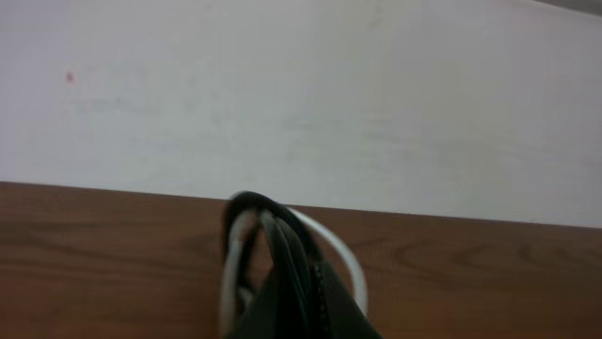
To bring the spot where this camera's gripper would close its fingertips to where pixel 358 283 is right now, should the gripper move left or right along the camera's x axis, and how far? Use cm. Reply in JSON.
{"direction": "right", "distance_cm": 7.4}

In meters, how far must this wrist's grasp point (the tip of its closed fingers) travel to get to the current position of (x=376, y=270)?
0.361

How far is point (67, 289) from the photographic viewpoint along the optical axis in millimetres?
315

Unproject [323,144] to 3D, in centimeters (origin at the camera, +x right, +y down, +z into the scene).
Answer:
(3.0, -3.7, 45.9)

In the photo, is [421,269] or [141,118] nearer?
[141,118]

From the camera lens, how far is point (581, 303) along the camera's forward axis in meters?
0.447

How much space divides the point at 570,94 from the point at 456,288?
1.133 ft

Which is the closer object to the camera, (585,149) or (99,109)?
(99,109)

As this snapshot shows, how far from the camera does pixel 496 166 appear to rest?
520 millimetres

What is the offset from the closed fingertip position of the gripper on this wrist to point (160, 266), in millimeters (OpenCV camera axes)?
(-168, 82, 266)

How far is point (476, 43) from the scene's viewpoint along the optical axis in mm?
407

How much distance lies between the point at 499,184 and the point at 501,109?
0.489ft

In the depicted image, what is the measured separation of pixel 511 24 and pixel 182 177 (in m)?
0.504

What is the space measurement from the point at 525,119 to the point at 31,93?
0.694 metres

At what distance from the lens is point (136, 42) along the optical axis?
14.12 inches

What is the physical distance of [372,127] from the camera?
0.453 meters

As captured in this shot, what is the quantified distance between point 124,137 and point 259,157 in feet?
0.610

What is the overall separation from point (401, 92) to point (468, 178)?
0.217m

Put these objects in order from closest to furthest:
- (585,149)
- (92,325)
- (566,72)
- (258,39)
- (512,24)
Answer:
(92,325), (258,39), (512,24), (566,72), (585,149)

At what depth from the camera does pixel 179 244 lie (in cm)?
39.6

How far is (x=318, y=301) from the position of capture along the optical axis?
0.247 feet

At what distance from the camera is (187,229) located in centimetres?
42.1

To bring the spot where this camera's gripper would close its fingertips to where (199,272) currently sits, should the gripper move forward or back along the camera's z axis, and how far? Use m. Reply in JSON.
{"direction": "forward", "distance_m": 0.270}

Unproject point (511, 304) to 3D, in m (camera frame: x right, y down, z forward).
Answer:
(0.287, 0.186, 0.417)

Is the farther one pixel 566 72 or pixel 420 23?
pixel 566 72

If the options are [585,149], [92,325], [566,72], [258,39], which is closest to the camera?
[92,325]

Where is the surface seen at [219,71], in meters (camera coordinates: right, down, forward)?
(-0.106, -0.125, 0.387)
